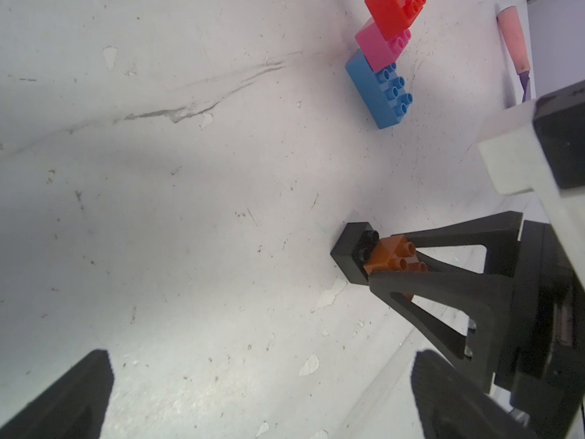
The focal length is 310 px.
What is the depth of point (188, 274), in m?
0.162
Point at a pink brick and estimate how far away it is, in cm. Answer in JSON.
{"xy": [381, 50], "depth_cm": 23.2}
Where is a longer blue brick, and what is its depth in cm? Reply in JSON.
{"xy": [381, 86], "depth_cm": 25.3}
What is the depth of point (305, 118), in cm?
22.4
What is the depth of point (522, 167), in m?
0.136
